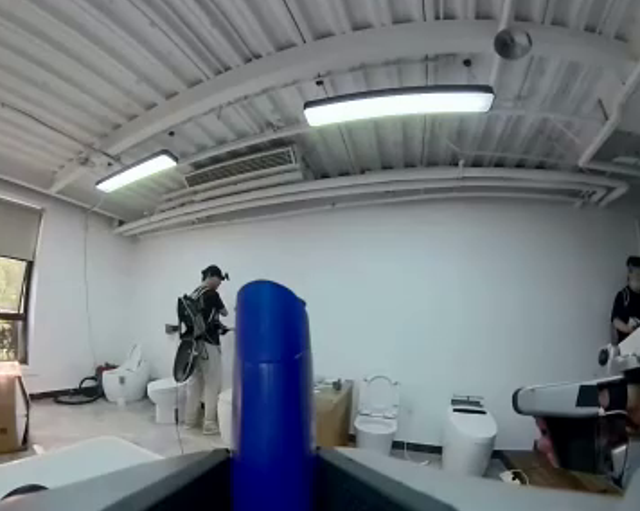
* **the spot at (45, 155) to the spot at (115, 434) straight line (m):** 3.13
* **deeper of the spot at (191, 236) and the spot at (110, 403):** spot at (191, 236)
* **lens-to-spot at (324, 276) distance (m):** 2.99
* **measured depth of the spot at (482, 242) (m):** 2.70
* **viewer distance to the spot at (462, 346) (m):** 2.48
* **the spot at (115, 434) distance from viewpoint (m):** 1.73
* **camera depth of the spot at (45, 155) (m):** 2.11
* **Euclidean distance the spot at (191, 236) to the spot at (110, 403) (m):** 2.56
